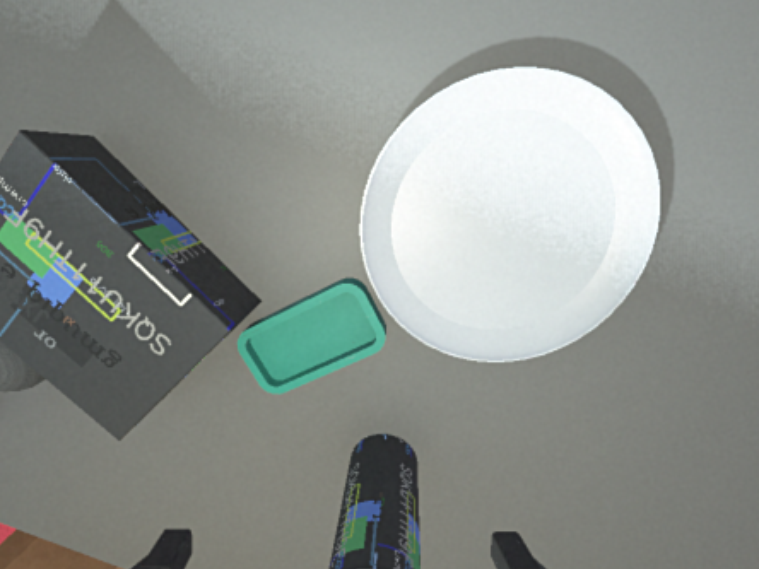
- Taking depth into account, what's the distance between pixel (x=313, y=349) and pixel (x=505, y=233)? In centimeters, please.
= 15
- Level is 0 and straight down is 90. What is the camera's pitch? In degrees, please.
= 75
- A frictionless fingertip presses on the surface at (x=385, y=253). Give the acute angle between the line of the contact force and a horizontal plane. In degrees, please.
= 66
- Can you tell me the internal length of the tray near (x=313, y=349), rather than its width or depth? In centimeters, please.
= 9
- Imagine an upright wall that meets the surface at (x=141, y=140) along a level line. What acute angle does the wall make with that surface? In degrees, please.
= 90
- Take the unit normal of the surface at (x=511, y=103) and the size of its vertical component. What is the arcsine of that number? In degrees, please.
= 70
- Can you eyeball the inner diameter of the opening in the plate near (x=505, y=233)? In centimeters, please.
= 18
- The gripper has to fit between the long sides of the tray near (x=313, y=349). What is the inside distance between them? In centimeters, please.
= 4
